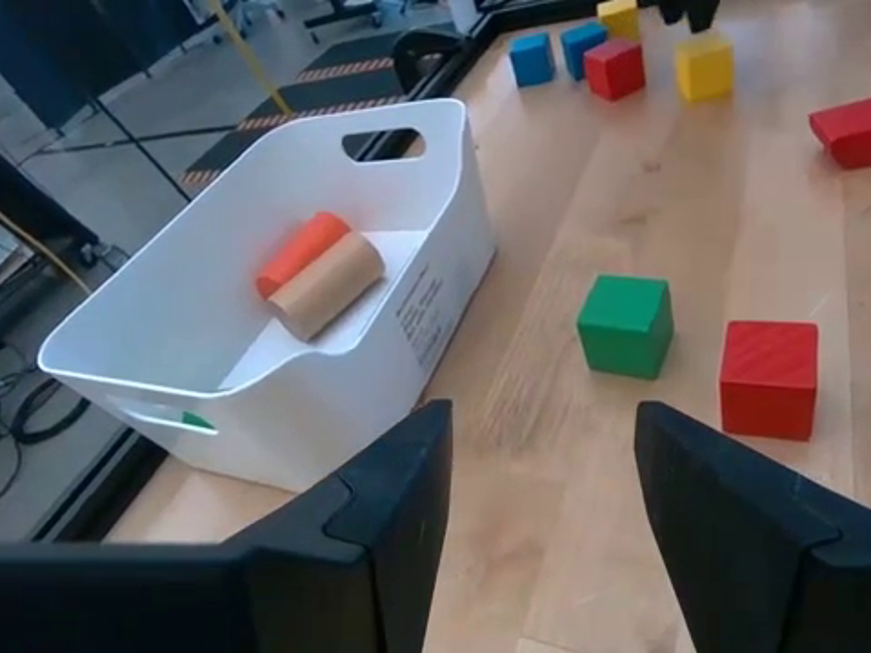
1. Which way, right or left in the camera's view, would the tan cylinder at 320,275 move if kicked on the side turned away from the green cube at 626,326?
right
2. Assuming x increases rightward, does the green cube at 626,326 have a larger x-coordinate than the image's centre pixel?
yes
